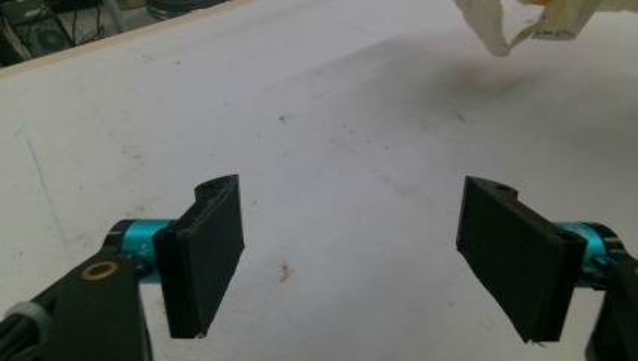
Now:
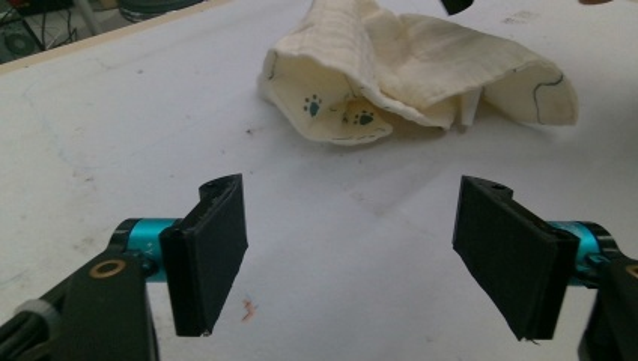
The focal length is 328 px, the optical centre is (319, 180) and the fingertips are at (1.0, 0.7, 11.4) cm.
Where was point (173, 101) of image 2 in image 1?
[210, 90]
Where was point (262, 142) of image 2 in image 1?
[294, 127]
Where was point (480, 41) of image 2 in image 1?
[503, 39]
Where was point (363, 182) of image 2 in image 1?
[389, 166]
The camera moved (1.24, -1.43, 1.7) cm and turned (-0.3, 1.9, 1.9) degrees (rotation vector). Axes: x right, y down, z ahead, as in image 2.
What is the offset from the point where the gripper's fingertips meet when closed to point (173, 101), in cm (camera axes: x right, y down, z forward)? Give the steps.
Same point in image 1: (210, 90)
Lens distortion: small
Without the rotation = (210, 90) rotated by (0.3, -1.9, -1.9) degrees = (195, 91)
Shift in x = 195 − 173 = 22 px
Pixels from centre = 195 − 319 = -124 px
Depth = (focal length × move right − pixels from centre × move ahead) ÷ shift = (328 × 1.24 − (-124) × 1.7) ÷ 22 = (406.72 − (-210.8)) ÷ 22 = 617.52 ÷ 22 = 28.1 cm
Right of the camera = (x − centre x) × depth ÷ focal length = (173 − 319) × 28.1 ÷ 328 = -12.5 cm
Down from the camera = (y − centre y) × depth ÷ focal length = (101 − 180) × 28.1 ÷ 328 = -6.8 cm
From the fingertips = (right, down, depth) − fingertips = (-12.5, -6.8, 28.1) − (1.0, 0.7, 11.4) = (-13.5, -7.5, 16.7) cm
Would the fingertips close on that exact spot? no
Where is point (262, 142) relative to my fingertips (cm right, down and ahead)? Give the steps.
Same point in image 1: (294, 127)
Lens distortion: small
Without the rotation = (294, 127) rotated by (0.3, -1.9, -1.9) degrees = (281, 126)
Shift in x = 281 − 262 = 19 px
Pixels from centre = 281 − 319 = -38 px
Depth = (focal length × move right − pixels from centre × move ahead) ÷ shift = (328 × 1.24 − (-38) × 1.7) ÷ 19 = (406.72 − (-64.6)) ÷ 19 = 471.32 ÷ 19 = 24.8 cm
Right of the camera = (x − centre x) × depth ÷ focal length = (262 − 319) × 24.8 ÷ 328 = -4.3 cm
Down from the camera = (y − centre y) × depth ÷ focal length = (142 − 180) × 24.8 ÷ 328 = -2.9 cm
From the fingertips = (right, down, depth) − fingertips = (-4.3, -2.9, 24.8) − (1.0, 0.7, 11.4) = (-5.3, -3.6, 13.4) cm
Would the fingertips close on that exact spot? no
